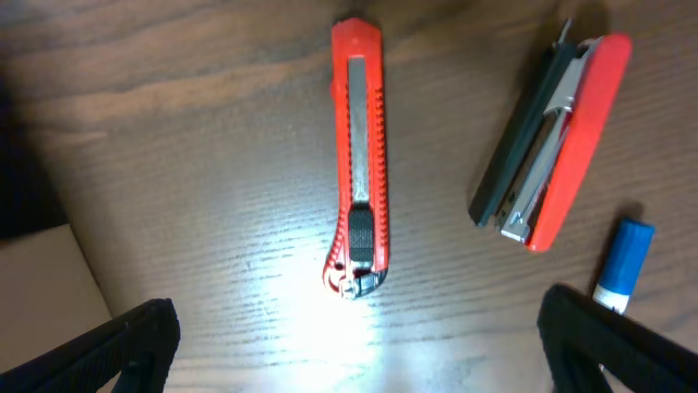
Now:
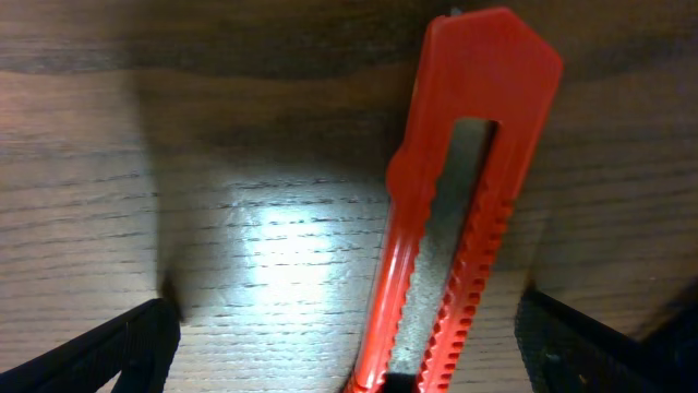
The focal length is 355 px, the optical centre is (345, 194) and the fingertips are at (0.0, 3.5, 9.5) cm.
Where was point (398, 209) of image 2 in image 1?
[336, 102]
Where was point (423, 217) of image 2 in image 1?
[345, 103]
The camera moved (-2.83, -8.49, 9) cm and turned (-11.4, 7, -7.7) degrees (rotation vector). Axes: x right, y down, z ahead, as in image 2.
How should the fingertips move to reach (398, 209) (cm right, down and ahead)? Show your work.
In image 1: (336, 102)
Lens distortion: small
Without the rotation = (336, 102) rotated by (11.4, -7, 7.7) degrees = (308, 17)
Parallax in y = 17 - 209 = -192 px
Pixels from centre = 17 - 194 = -177 px
Depth = (focal length * move down - pixels from centre * move ahead) / parallax = (355 * (-8.49) - (-177) * 9) / (-192) = (-3013.95 - (-1593)) / (-192) = -1420.95 / (-192) = 7.4 cm
Right of the camera = (x - centre x) * depth / focal length = (398 - 345) * 7.4 / 355 = 1.1 cm
Down from the camera = (y - centre y) * depth / focal length = (209 - 194) * 7.4 / 355 = 0.3 cm
From the fingertips = (right, down, depth) - fingertips = (1.1, 0.3, 7.4) - (0.0, 3.5, 9.5) = (1.1, -3.2, -2.1) cm
Is that point where the fingertips would close? no
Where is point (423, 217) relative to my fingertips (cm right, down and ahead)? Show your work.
In image 1: (345, 103)
Lens distortion: small
Without the rotation = (345, 103) rotated by (11.4, -7, 7.7) degrees = (318, 20)
Parallax in y = 20 - 217 = -197 px
Pixels from centre = 20 - 194 = -174 px
Depth = (focal length * move down - pixels from centre * move ahead) / parallax = (355 * (-8.49) - (-174) * 9) / (-197) = (-3013.95 - (-1566)) / (-197) = -1447.95 / (-197) = 7.4 cm
Right of the camera = (x - centre x) * depth / focal length = (423 - 345) * 7.4 / 355 = 1.6 cm
Down from the camera = (y - centre y) * depth / focal length = (217 - 194) * 7.4 / 355 = 0.5 cm
From the fingertips = (right, down, depth) - fingertips = (1.6, 0.5, 7.4) - (0.0, 3.5, 9.5) = (1.6, -3.0, -2.1) cm
Is that point where the fingertips would close? no
